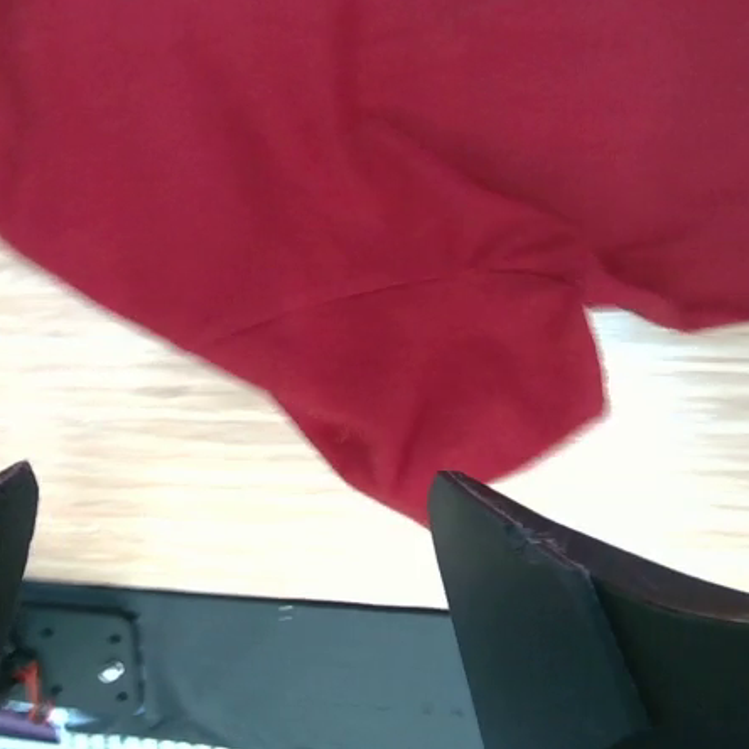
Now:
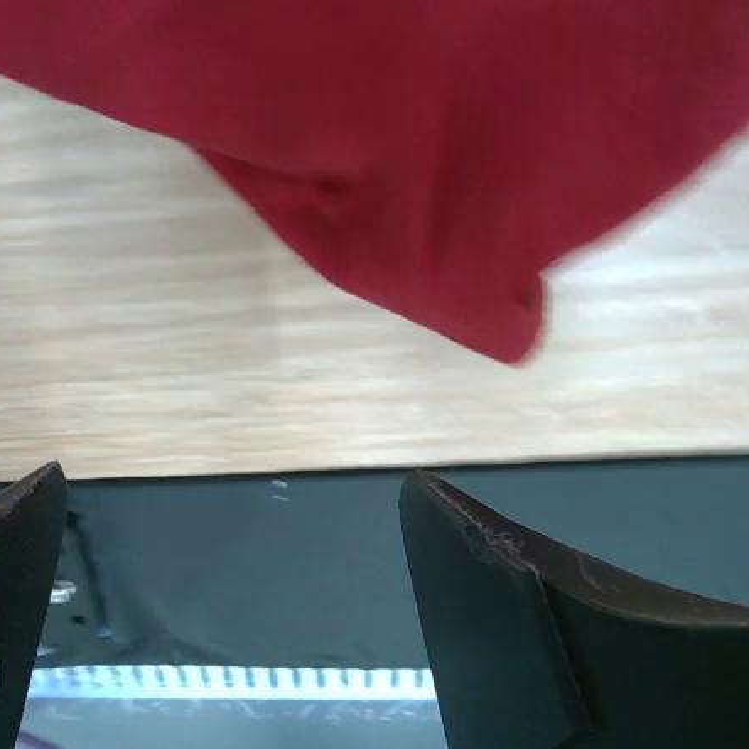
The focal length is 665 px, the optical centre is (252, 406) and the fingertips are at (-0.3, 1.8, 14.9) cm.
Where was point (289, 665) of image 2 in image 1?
out of view
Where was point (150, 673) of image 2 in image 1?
[170, 748]
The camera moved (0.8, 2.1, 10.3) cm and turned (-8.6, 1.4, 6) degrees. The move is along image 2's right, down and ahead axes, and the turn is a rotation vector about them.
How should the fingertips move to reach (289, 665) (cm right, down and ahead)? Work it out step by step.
Same point in image 1: out of view, so can't triangulate
Depth ≈ 30.5 cm
Right of the camera = (x - centre x) * depth / focal length = (289 - 252) * 30.5 / 665 = 1.7 cm
Down from the camera = (y - centre y) * depth / focal length = (665 - 406) * 30.5 / 665 = 11.9 cm
Offset = (right, down, depth) - fingertips = (1.7, 11.9, 30.5) - (-0.3, 1.8, 14.9) = (2.0, 10.1, 15.6) cm
Is that point where the fingertips would close? no
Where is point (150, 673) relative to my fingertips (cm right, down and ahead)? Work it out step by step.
Same point in image 1: (170, 748)
Lens distortion: small
Without the rotation = (170, 748) rotated by (8.6, -1.4, -6) degrees = (188, 638)
Shift in x = 188 - 150 = 38 px
Pixels from centre = 188 - 252 = -64 px
Depth = (focal length * move right - pixels from centre * move ahead) / shift = (665 * 0.8 - (-64) * 10.3) / 38 = (532 - (-659.2)) / 38 = 1191.2 / 38 = 31.3 cm
Right of the camera = (x - centre x) * depth / focal length = (150 - 252) * 31.3 / 665 = -4.8 cm
Down from the camera = (y - centre y) * depth / focal length = (673 - 406) * 31.3 / 665 = 12.6 cm
Offset = (right, down, depth) - fingertips = (-4.8, 12.6, 31.3) - (-0.3, 1.8, 14.9) = (-4.5, 10.8, 16.4) cm
Is that point where the fingertips would close? no
